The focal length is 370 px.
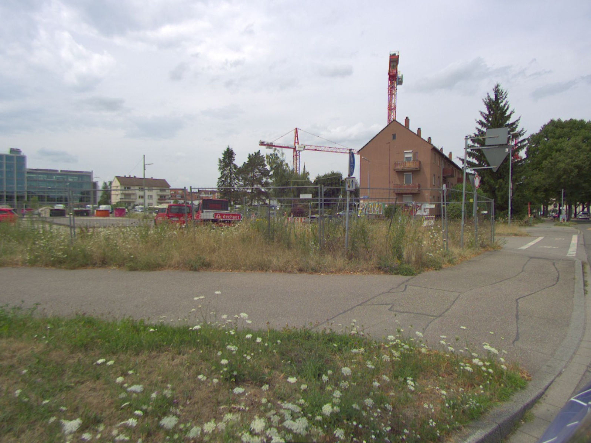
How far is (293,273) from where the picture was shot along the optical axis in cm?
804

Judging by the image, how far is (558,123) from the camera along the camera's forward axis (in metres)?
67.4

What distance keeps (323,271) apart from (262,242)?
6.54 feet

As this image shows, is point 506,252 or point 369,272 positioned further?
point 506,252

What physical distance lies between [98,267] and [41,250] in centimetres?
177

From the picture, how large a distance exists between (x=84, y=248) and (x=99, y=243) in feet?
1.28

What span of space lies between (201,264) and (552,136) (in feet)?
259

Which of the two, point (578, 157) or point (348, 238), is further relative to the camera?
point (578, 157)

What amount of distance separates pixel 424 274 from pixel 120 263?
7133 mm

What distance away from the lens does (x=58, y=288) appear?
6592mm

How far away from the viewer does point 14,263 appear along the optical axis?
29.7ft

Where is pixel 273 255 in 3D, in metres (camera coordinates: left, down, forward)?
(0.55, 0.80, 8.99)

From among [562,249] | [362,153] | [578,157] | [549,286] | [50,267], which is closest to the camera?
[549,286]

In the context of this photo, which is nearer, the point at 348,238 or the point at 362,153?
the point at 348,238

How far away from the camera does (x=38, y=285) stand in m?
6.83

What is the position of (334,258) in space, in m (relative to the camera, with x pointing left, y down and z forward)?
(-0.91, 0.84, 8.71)

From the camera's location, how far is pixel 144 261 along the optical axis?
841cm

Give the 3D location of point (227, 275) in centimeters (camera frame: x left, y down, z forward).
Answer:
(145, 110, 776)

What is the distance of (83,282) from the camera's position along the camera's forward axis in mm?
7076

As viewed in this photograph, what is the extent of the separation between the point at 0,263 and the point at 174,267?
4.43 meters

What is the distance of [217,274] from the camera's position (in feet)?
25.8

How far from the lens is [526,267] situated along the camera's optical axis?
9376mm

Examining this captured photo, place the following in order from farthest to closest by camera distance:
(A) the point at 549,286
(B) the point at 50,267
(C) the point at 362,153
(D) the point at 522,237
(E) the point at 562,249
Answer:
(C) the point at 362,153, (D) the point at 522,237, (E) the point at 562,249, (B) the point at 50,267, (A) the point at 549,286
